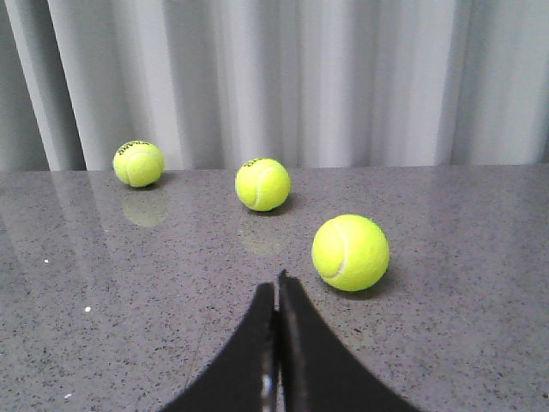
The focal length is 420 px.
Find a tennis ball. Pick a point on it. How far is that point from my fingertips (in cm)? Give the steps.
Where the fingertips would meet: pixel (282, 312), depth ≈ 11.7 cm
Tennis ball: pixel (351, 251), depth ≈ 35.1 cm
Forward = object depth - fingertip depth = 35.1 - 11.7 = 23.4 cm
Right of the fingertips ≈ 6.3 cm
Down from the fingertips ≈ 1.4 cm
Total distance = √(forward² + right² + down²) = √(23.4² + 6.3² + 1.4²) = 24.3 cm
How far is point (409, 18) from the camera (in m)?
0.596
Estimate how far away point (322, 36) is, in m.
0.609
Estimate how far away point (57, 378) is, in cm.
30.4
